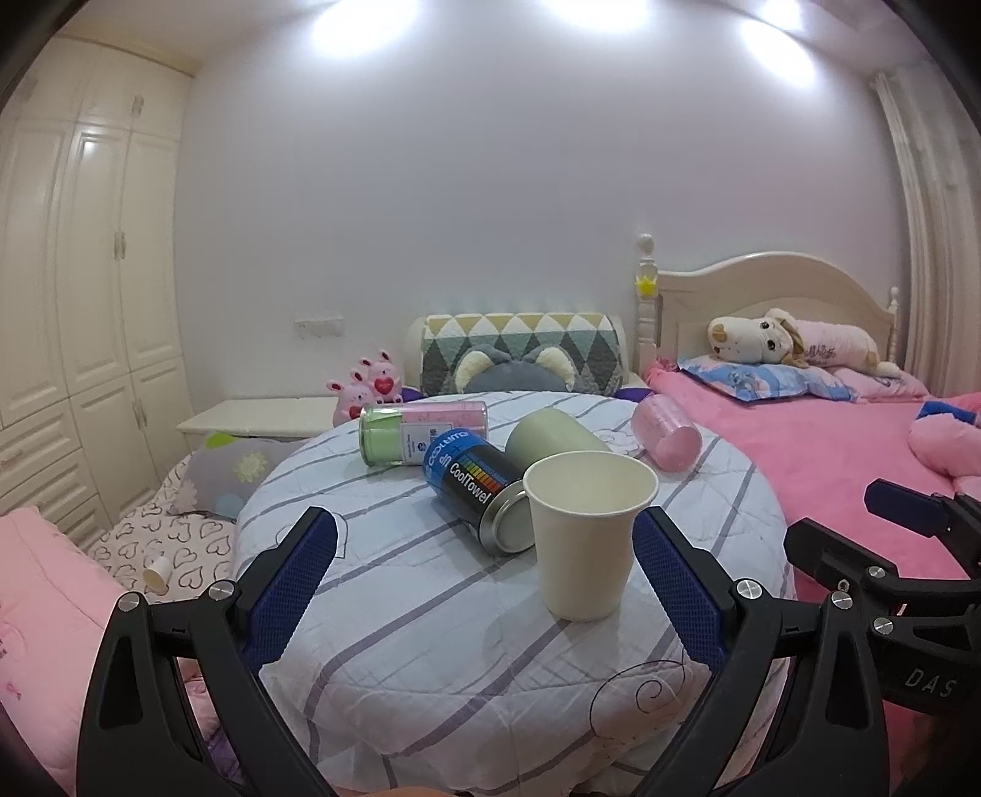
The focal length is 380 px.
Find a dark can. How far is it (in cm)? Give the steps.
Location: (471, 474)
Opposite edges: (458, 514), (515, 464)
Size in pixels = sqrt((515 - 458)**2 + (514 - 464)**2) = 76 px
Physical size ~ 5.5 cm
Distance from the camera = focal length * physical size / size in pixels = 380 * 5.5 / 76 = 27.5 cm
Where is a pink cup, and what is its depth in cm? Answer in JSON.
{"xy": [666, 430], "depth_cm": 34.6}
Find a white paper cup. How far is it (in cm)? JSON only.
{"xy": [587, 499], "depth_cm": 22.0}
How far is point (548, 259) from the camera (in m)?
1.286
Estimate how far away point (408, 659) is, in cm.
16.9
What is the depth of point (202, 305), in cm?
147.9
